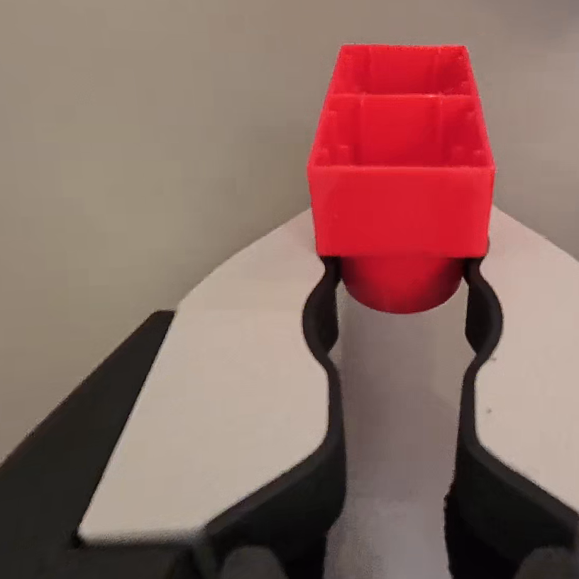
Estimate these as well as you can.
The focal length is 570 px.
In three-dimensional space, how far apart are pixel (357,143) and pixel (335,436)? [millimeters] 66 mm
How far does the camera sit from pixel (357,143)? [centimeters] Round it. 12 cm
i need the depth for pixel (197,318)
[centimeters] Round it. 10 cm
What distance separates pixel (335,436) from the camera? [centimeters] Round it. 7 cm
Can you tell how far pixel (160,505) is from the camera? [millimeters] 71 mm
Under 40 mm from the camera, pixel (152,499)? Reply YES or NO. NO
